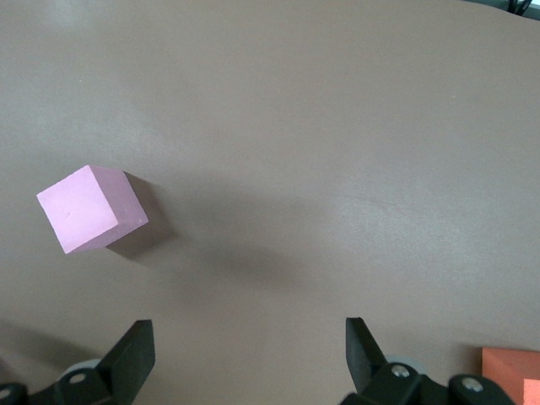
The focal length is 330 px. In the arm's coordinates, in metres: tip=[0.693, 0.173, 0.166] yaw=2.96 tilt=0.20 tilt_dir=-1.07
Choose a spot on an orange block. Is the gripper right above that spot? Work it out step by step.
Orange block: at (510, 375)
Going straight down, the gripper lands at: (280, 268)
Gap right in the picture ≈ 0.193 m
Gap up in the picture ≈ -0.080 m
Picture right, in the arm's axes = (cos(yaw), sin(yaw)) = (cos(2.96), sin(2.96)) = (-0.984, 0.181)
Picture up, in the arm's axes = (-sin(yaw), cos(yaw)) = (-0.181, -0.984)
Move = gap right · picture right + gap up · picture up = 0.193 · (-0.984, 0.181) + (-0.080) · (-0.181, -0.984) = (-0.175, 0.114) m
New position = tip + move = (0.693, 0.173) + (-0.175, 0.114) = (0.518, 0.287) m
Length of the move = √((-0.175)² + 0.114²) = 0.209 m
Lined up (within 0.02 m)? 0.209 ≥ 0.02, so no
